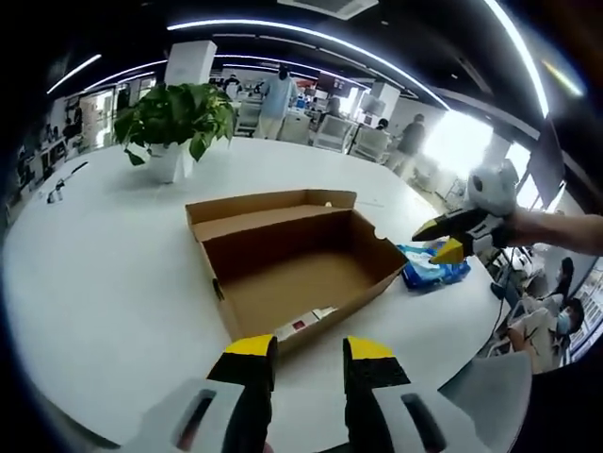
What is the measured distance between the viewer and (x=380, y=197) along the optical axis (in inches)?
28.85

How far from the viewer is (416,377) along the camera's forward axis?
0.240 m

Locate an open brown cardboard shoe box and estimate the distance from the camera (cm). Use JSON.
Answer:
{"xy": [287, 260], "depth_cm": 35.8}

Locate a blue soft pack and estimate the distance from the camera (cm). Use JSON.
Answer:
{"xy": [429, 271], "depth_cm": 38.9}

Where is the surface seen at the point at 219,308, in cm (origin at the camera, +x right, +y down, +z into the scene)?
(-13.3, 9.1, 25.7)

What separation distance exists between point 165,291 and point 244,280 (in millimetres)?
135

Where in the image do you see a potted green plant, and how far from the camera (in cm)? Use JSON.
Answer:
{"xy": [172, 118], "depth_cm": 29.2}

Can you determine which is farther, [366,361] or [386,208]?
[386,208]

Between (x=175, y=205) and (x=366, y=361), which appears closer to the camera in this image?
(x=366, y=361)

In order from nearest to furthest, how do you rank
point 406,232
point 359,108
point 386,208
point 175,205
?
point 175,205
point 406,232
point 386,208
point 359,108

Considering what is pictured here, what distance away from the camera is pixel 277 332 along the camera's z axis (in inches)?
8.96

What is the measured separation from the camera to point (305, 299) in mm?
308

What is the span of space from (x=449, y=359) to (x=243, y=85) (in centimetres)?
610.3

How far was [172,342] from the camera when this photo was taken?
19.5cm

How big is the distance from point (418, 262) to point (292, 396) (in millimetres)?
373

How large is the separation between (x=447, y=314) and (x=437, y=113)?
550.2 cm

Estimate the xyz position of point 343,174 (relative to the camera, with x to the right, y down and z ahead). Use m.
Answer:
(0.143, -0.309, 0.814)

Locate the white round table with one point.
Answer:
[104,274]

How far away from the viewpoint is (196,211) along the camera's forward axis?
337mm

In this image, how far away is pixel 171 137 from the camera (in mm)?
333

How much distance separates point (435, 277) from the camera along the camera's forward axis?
0.382m
